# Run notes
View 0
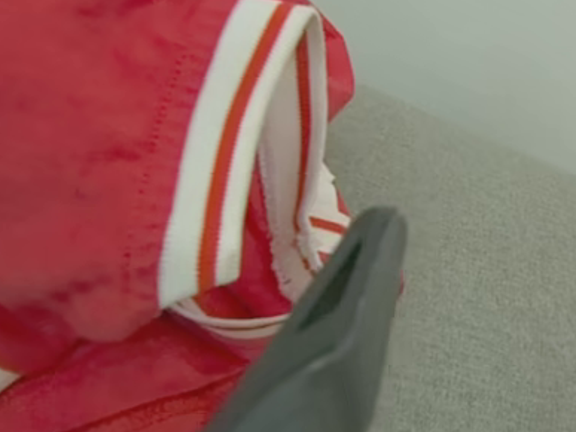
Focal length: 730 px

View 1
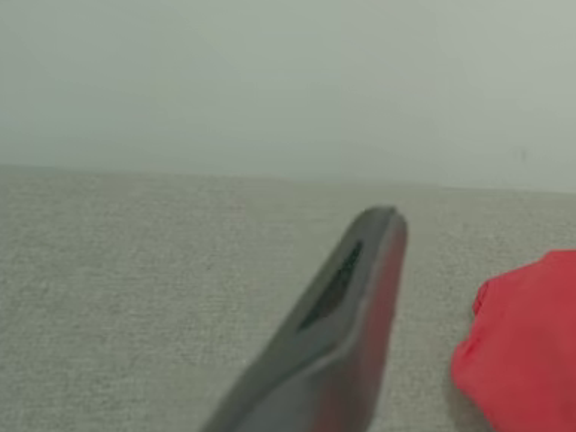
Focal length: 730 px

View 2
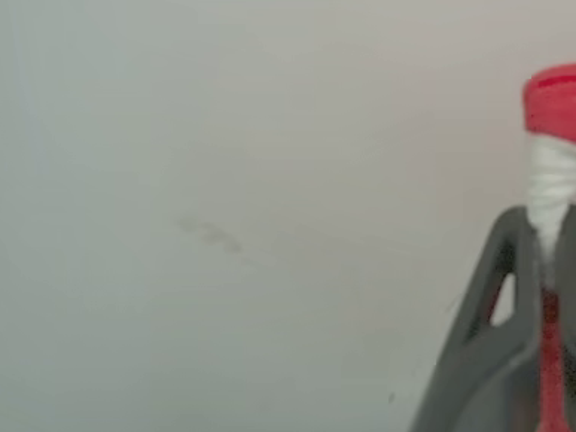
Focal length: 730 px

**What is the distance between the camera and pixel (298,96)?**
35.7 centimeters

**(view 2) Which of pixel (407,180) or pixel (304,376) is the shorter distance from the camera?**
pixel (407,180)

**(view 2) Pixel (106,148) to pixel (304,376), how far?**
19.8 centimeters

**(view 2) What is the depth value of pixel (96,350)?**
42.8 centimeters

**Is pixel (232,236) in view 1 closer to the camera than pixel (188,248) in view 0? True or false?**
false

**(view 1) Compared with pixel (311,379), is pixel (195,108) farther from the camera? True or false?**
true

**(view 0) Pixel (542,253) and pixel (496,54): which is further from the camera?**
pixel (496,54)

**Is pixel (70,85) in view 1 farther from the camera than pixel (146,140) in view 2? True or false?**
true

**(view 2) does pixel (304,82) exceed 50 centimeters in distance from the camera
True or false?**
false

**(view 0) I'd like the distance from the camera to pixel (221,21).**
17.2 centimeters

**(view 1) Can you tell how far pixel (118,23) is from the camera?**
63.8 centimeters

